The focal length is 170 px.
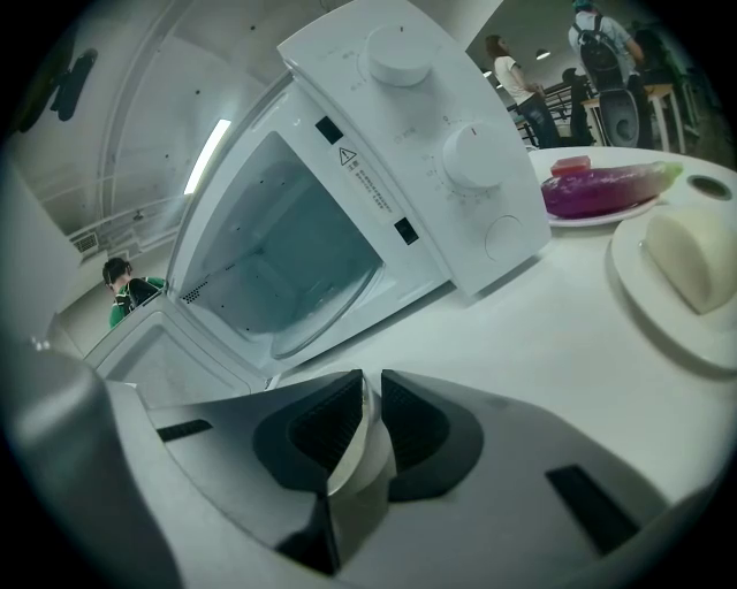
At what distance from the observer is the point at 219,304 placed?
0.254m

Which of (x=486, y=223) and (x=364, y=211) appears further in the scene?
(x=364, y=211)

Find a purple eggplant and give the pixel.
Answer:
(605, 191)

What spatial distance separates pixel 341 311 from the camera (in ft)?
0.603

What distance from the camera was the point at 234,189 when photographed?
0.426ft

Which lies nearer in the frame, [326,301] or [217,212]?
[217,212]

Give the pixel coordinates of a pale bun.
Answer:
(691, 260)

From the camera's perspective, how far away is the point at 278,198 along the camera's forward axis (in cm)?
29.3

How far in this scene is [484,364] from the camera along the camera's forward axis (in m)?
0.108

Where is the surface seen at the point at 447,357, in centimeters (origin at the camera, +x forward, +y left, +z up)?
(13.1, -6.3, -5.7)

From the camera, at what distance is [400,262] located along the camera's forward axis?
15.6 centimetres

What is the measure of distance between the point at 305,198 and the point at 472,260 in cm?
36.8

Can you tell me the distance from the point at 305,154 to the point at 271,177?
13.6 cm

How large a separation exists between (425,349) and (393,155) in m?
0.152

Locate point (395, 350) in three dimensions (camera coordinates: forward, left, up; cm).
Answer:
(17.2, -2.5, -6.4)

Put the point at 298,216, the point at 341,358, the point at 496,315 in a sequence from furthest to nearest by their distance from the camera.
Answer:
1. the point at 298,216
2. the point at 341,358
3. the point at 496,315

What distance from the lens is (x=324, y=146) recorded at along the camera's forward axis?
109 mm

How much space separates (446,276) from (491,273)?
0.146 feet

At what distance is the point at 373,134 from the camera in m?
0.083
